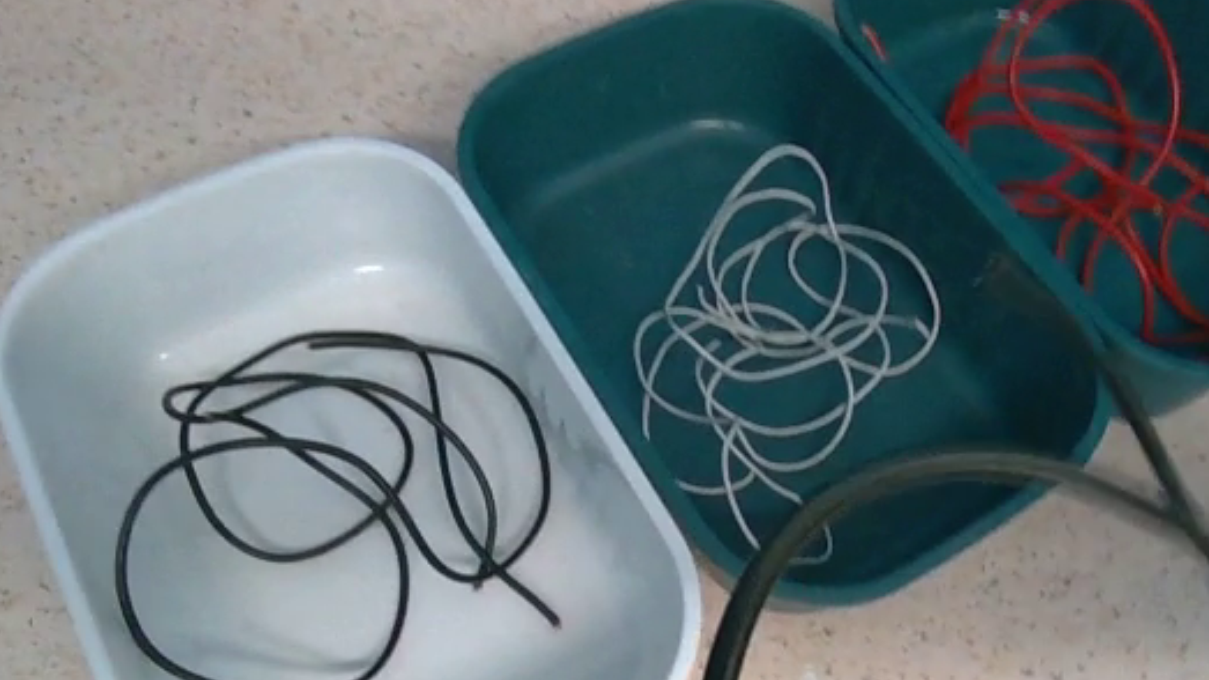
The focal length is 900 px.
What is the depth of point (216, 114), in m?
0.410
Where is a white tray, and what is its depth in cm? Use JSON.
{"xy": [109, 281], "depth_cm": 31.6}
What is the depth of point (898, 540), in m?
0.343
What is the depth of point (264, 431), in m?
0.339
